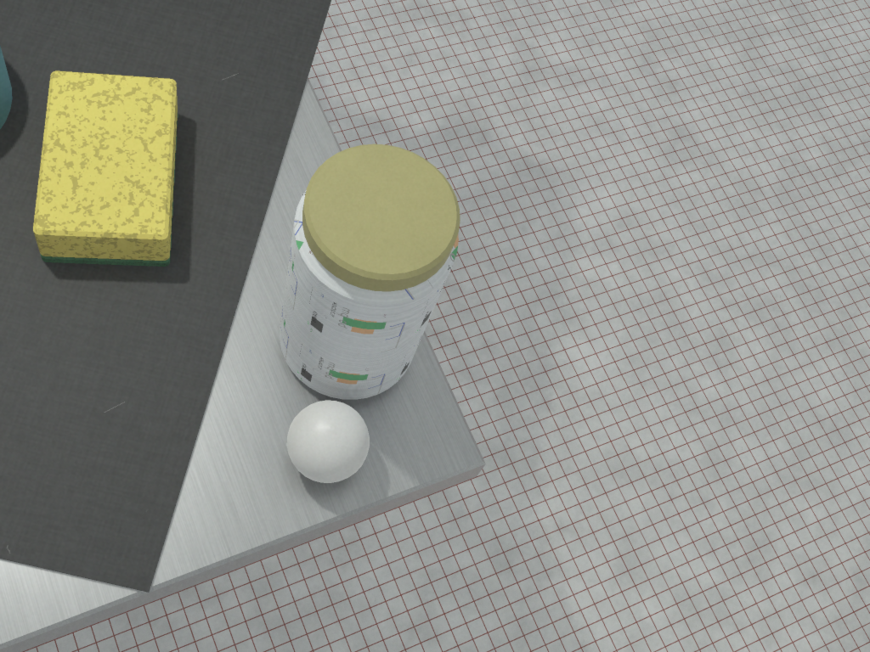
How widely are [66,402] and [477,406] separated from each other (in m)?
0.980

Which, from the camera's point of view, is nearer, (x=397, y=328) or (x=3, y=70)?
(x=397, y=328)

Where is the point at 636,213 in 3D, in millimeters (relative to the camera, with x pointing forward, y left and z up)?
(1693, -320, 179)

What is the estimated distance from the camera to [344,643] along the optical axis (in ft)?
4.373

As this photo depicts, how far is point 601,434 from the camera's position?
1520 mm

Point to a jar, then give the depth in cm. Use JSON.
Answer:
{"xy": [366, 268], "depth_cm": 46.1}

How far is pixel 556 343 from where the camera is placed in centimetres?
156.8

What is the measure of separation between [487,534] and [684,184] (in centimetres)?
68.3

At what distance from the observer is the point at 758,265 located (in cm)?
169.5

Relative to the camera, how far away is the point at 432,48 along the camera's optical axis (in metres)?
1.755

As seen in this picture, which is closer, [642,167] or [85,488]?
[85,488]

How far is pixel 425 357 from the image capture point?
610 mm

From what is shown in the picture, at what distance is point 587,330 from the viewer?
5.205 feet

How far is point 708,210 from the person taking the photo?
1.722m

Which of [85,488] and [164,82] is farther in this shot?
[164,82]

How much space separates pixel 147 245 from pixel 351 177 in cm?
15.6

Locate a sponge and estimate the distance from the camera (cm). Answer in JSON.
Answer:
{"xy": [107, 170], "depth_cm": 58.2}

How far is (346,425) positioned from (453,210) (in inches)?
5.08

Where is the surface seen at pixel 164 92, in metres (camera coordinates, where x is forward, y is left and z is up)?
(0.609, 0.155, 0.133)
